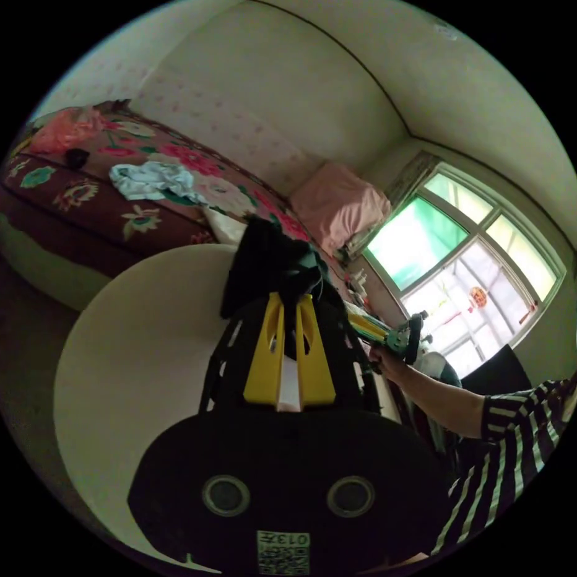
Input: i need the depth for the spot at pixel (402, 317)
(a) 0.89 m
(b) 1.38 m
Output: (b)
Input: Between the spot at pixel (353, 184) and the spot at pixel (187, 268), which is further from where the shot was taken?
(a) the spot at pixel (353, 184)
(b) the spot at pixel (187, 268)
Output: (a)
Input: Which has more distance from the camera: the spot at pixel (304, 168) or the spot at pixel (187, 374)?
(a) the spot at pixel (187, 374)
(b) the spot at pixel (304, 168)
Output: (b)
